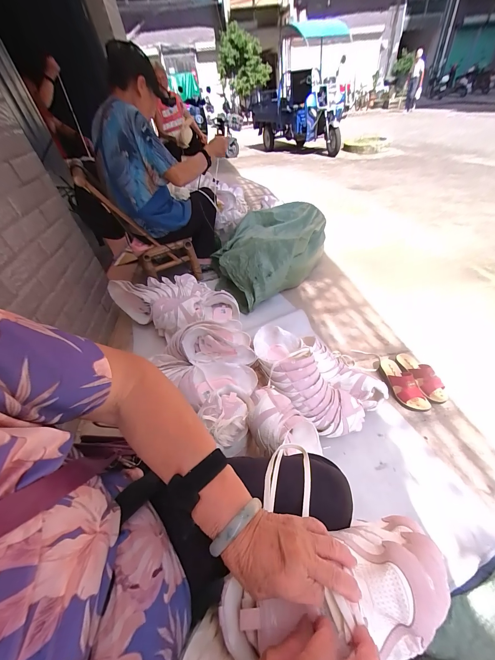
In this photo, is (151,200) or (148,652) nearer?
(148,652)

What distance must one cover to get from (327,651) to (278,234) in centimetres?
127.5

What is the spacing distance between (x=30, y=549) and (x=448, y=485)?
0.86m

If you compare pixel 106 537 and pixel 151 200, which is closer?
pixel 106 537

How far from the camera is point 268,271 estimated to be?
46.67 inches

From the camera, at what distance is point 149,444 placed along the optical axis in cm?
25.9

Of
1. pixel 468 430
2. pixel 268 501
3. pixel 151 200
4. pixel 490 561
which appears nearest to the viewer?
pixel 268 501

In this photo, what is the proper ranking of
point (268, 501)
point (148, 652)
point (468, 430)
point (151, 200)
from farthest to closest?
point (151, 200), point (468, 430), point (268, 501), point (148, 652)

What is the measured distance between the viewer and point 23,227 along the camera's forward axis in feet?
2.79

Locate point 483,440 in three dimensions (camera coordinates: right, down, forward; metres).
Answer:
(0.722, 0.342, 0.690)

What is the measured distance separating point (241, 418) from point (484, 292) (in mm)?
1553

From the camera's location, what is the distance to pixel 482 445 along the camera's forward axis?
0.68 m

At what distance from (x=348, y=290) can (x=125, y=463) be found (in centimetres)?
132.6

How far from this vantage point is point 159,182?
1.20 meters

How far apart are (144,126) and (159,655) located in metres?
1.38

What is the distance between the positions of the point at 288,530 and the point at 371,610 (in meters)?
0.11

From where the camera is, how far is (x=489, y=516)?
54.3cm

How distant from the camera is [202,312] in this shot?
1101 millimetres

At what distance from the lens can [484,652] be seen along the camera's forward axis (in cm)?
38.5

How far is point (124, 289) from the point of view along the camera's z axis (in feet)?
3.65

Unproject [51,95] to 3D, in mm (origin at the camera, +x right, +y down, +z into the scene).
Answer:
(-1292, -1535, 2001)

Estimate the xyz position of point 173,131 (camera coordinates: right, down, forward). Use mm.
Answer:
(-604, -1645, 2419)

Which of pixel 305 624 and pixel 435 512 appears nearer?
pixel 305 624
